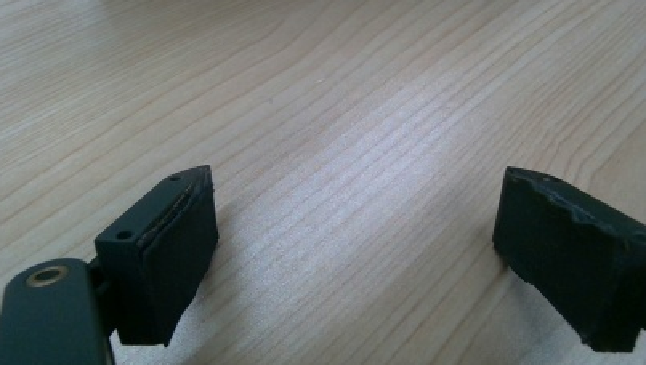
The distance from the camera to the spot at pixel <55, 39> is 0.137 m.
The scene depth at the spot at pixel <140, 32> is 0.138 m.
The depth of the spot at pixel <494, 186> is 0.108 m.
Measured from the camera, the spot at pixel <374, 60> is 0.131 m away.
Comparing how far the spot at pixel <321, 338> and the spot at pixel <560, 130> are from the camera, the farther is the spot at pixel <560, 130>.
Relative to the camera, the spot at pixel <156, 76> sits at a depth of 0.128 m.
